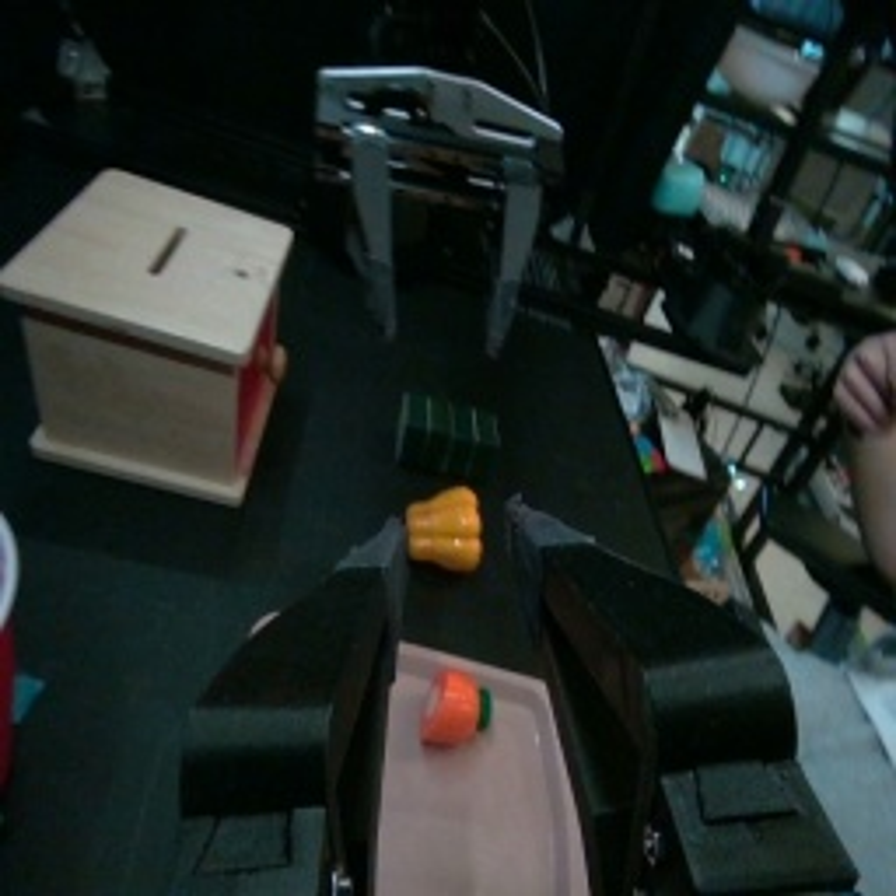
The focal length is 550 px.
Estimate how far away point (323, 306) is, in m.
0.59
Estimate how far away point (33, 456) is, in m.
0.38
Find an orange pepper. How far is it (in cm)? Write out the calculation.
Position in the image: (456, 708)
Edge pixels: (427, 702), (487, 722)
Span in pixels = sqrt((487 - 427)**2 + (722 - 702)**2) = 63 px
Physical span ~ 4.0 cm
Depth = focal length * physical span / span in pixels = 550 * 4.0 / 63 = 34.9 cm
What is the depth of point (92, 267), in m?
0.35
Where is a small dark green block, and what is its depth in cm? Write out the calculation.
Position in the image: (439, 428)
Edge pixels: (396, 428), (499, 446)
Span in pixels = sqrt((499 - 396)**2 + (446 - 428)**2) = 105 px
Physical span ~ 8.9 cm
Depth = focal length * physical span / span in pixels = 550 * 8.9 / 105 = 46.6 cm
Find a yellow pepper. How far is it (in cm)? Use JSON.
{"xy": [442, 530], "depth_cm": 40.9}
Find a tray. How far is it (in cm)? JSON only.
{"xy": [456, 789], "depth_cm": 33.1}
